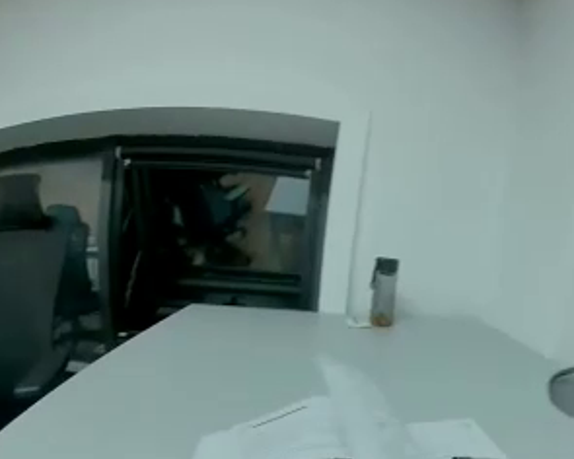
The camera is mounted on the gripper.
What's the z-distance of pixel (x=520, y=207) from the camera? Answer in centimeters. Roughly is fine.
77 cm
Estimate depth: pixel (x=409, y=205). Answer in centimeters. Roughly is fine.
91 cm
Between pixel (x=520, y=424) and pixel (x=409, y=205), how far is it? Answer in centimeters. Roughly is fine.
76 cm
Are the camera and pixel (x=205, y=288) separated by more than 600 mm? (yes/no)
yes
